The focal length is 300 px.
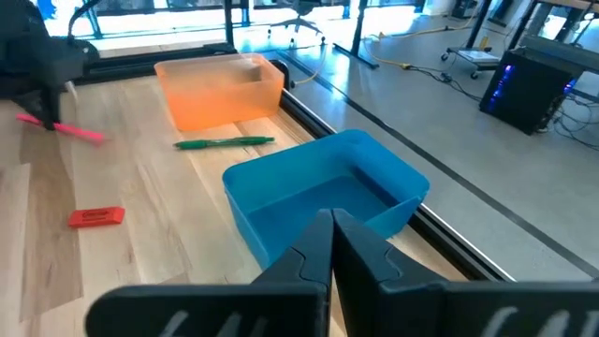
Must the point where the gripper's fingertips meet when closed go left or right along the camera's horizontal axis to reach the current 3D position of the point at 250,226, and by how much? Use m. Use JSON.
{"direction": "left", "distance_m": 0.057}

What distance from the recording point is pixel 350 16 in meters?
3.758

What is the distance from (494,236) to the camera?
4.875 feet

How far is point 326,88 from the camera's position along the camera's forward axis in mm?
2657

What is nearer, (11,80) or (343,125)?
(11,80)

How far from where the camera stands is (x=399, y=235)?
0.333 meters

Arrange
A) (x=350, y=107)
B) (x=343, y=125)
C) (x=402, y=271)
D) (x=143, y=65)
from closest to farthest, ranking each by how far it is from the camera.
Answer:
(x=402, y=271)
(x=143, y=65)
(x=343, y=125)
(x=350, y=107)

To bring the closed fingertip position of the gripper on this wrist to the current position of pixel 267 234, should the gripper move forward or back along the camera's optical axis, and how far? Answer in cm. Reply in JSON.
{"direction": "forward", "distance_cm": 21.3}

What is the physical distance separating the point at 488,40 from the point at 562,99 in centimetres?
182.9

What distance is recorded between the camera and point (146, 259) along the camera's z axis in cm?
28.7

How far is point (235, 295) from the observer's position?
1.35 inches

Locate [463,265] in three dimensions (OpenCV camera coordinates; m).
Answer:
(0.157, 0.094, 0.298)

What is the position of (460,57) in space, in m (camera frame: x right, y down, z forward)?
(1.823, -1.320, 3.540)

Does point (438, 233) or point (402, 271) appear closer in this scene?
point (402, 271)

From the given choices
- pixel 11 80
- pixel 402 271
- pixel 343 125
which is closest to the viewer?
pixel 402 271

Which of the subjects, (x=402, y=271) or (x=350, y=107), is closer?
(x=402, y=271)

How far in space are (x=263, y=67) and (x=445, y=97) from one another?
8.402ft

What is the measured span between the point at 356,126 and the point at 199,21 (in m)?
2.258

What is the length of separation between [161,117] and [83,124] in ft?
0.358

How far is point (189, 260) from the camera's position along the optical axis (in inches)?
11.45

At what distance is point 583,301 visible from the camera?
34 mm

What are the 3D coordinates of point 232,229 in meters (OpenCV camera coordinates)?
(-0.077, 0.064, 0.324)

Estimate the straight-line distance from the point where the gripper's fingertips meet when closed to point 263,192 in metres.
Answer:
0.238

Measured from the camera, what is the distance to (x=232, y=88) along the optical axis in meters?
0.451

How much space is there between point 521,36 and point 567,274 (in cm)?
228.4

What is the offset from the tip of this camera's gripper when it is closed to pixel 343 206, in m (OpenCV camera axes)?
(0.036, 0.025, 0.252)

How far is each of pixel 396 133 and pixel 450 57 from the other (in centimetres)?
200.8
